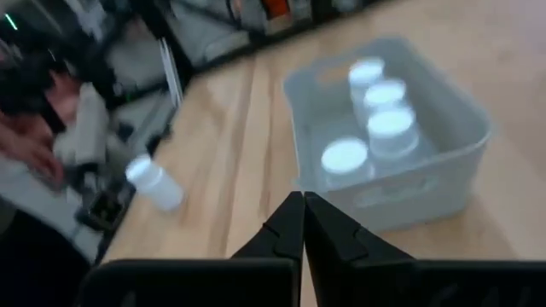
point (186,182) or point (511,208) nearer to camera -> Point (511,208).
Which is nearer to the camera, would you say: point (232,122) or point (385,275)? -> Point (385,275).
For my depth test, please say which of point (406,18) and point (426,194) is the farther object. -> Point (406,18).
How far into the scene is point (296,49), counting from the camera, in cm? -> 58.1 cm.
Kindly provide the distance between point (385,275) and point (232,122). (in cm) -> 44.5 cm.
